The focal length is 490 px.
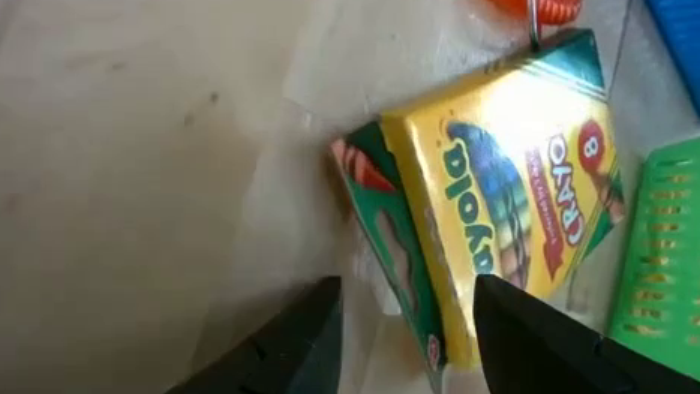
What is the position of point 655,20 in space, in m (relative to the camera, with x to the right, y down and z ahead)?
(0.134, -0.078, 0.211)

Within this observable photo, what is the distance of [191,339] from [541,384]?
6.2cm

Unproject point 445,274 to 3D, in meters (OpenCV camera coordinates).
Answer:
(0.024, 0.019, 0.120)

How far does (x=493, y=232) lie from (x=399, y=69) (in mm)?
49

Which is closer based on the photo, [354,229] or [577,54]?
[354,229]

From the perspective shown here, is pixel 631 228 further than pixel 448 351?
Yes

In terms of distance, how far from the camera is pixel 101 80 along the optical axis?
0.271 ft

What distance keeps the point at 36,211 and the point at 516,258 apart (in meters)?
0.11

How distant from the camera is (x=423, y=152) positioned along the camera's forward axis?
11.3cm

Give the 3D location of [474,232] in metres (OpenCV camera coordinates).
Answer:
(0.032, 0.009, 0.124)

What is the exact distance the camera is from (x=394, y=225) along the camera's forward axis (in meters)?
0.11

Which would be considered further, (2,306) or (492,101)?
(492,101)

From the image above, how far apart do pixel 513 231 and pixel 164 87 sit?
0.310ft

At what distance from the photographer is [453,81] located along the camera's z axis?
13.3 cm

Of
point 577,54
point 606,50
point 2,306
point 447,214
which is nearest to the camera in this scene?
point 2,306

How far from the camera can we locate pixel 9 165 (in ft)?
0.25

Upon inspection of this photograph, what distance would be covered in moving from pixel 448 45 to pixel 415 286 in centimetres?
6.5

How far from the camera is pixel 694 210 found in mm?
181

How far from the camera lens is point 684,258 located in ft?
0.58

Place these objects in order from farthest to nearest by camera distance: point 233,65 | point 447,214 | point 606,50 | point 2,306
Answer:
point 606,50
point 447,214
point 233,65
point 2,306

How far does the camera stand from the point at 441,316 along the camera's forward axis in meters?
0.12

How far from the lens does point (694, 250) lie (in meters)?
0.17
